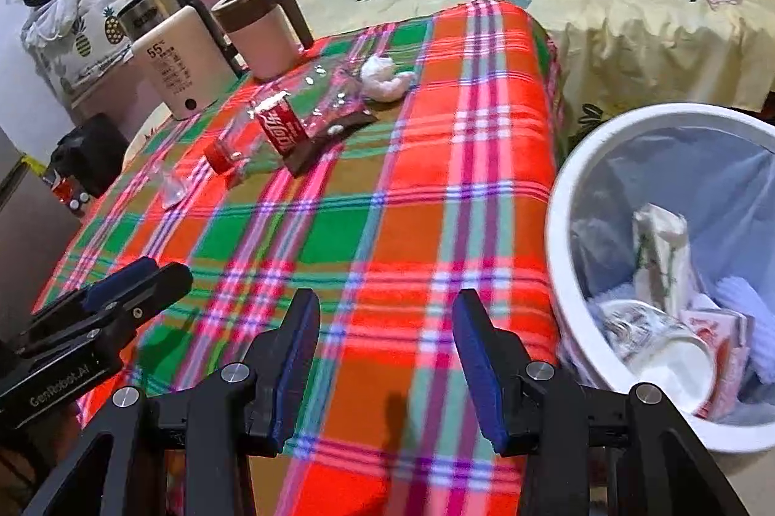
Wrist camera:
- Estimate the camera's range to the kettle near <253, 16>. In mm, please.
= 433
- Please work out how wide the white tissue near <383, 85> is. In mm, please.
= 45
- Judging from the image, how far is the white bin near <601, 366> from the white tissue near <383, 85>, in mm?
= 276
- Depth check: which is nearer the camera, the white tissue near <383, 85> or the white bin near <601, 366>?
= white bin
